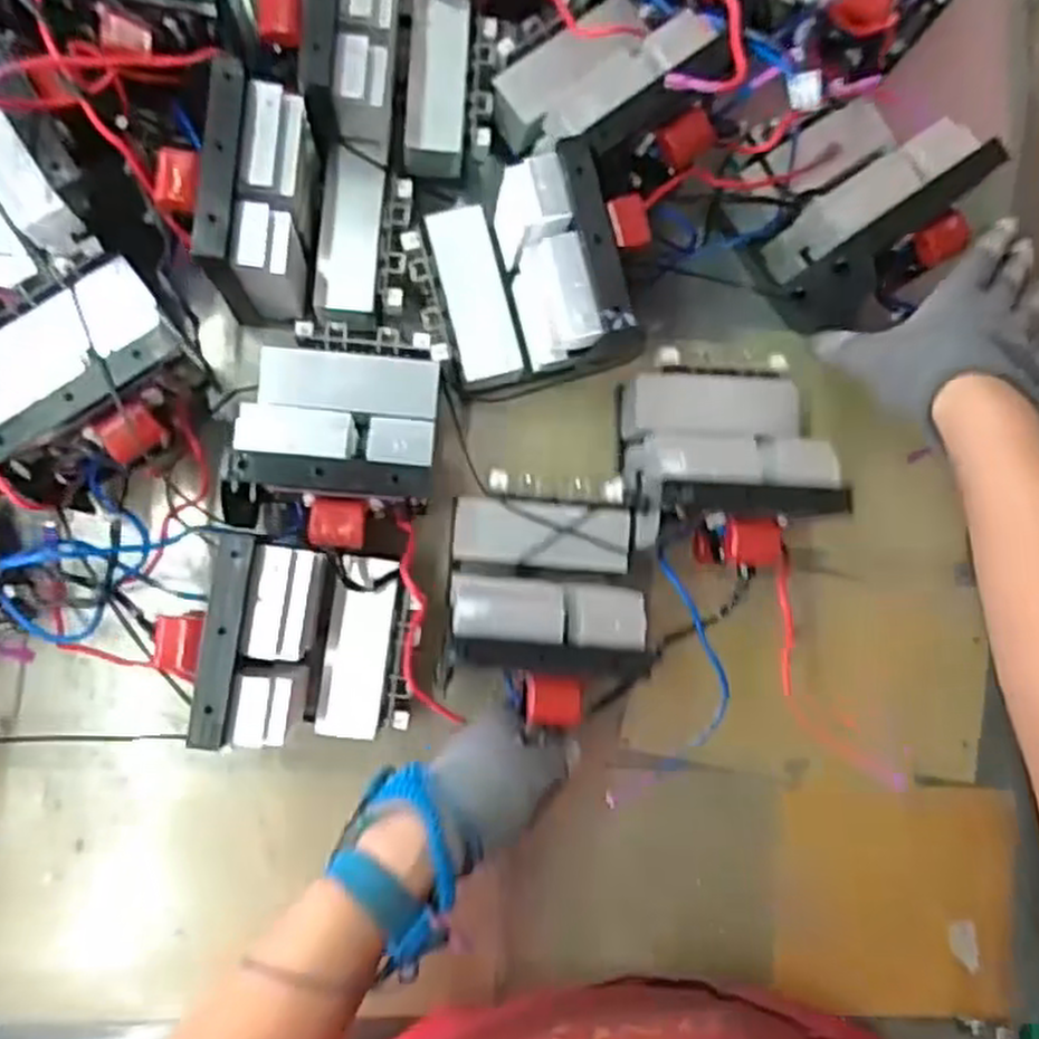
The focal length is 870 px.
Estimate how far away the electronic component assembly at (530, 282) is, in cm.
50.0
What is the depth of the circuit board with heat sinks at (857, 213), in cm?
53.0
